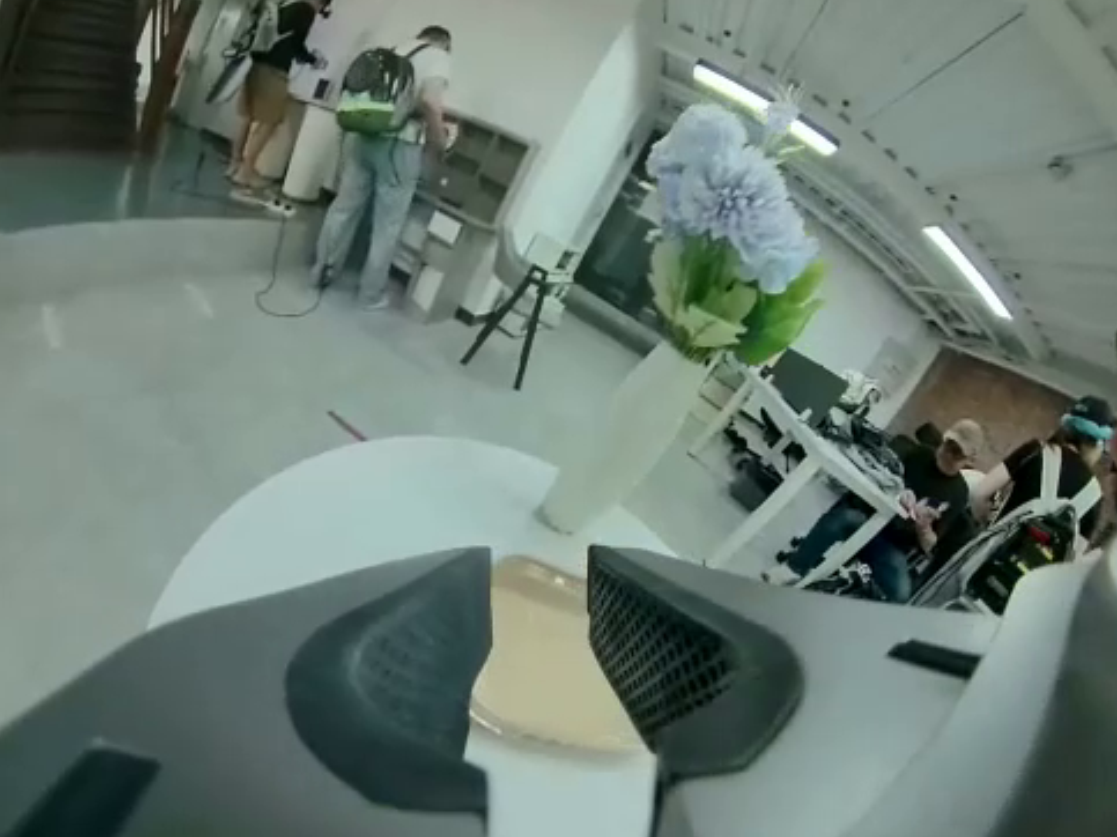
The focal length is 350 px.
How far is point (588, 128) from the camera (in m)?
2.36
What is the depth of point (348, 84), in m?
1.22
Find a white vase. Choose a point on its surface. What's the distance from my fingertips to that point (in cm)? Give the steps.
Where the fingertips would meet: at (567, 540), depth ≈ 11.0 cm
White vase: at (620, 447), depth ≈ 30.0 cm
Forward = object depth - fingertip depth = 30.0 - 11.0 = 19.0 cm
Right of the fingertips ≈ 5.9 cm
Down from the fingertips ≈ 0.6 cm
Straight-line distance = √(forward² + right² + down²) = √(19.0² + 5.9² + 0.6²) = 19.9 cm
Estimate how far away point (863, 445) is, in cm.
130.6
